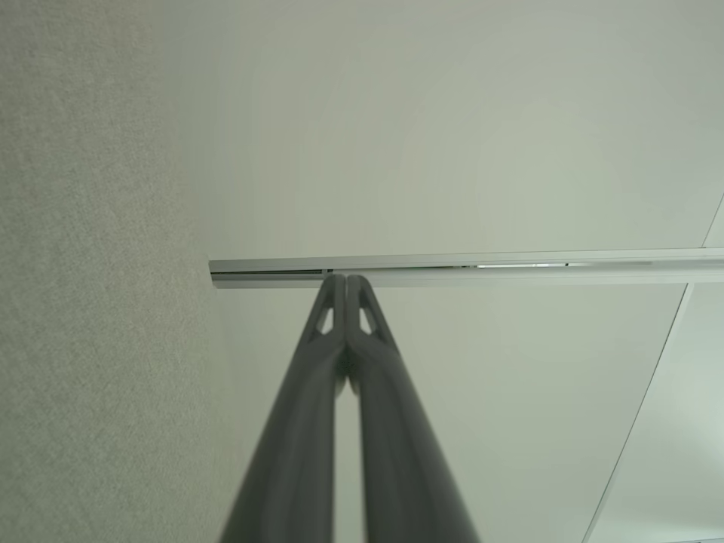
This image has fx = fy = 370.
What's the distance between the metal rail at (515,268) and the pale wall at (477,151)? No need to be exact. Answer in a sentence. The distance from the metal rail at (515,268) to the pale wall at (477,151) is 27 centimeters.
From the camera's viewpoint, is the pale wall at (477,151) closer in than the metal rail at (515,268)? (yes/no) yes
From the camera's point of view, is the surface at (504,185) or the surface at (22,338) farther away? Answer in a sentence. Ranking the surface at (22,338) and the surface at (504,185) by depth, the farther comes out as the surface at (504,185).
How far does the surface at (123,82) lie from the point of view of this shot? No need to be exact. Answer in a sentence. The surface at (123,82) is at a depth of 26 centimeters.
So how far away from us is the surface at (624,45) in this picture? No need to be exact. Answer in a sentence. The surface at (624,45) sits 58 centimeters from the camera.
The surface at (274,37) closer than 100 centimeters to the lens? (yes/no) yes
